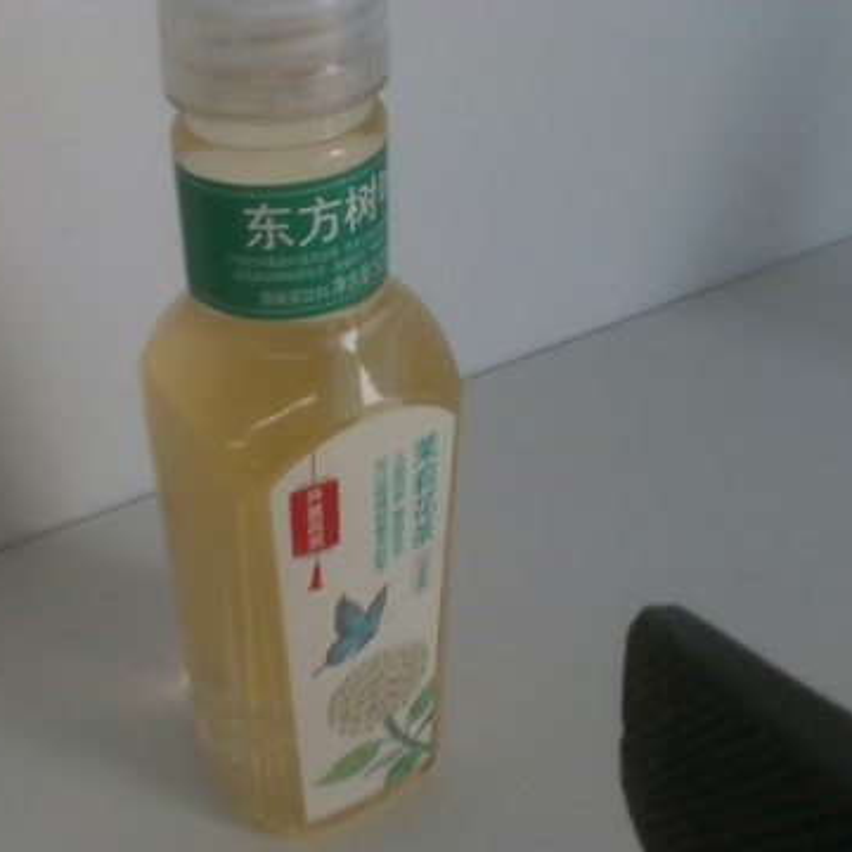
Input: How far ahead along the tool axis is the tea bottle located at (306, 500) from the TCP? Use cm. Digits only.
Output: 9.7
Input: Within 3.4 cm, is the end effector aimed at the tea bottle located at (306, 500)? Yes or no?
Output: yes
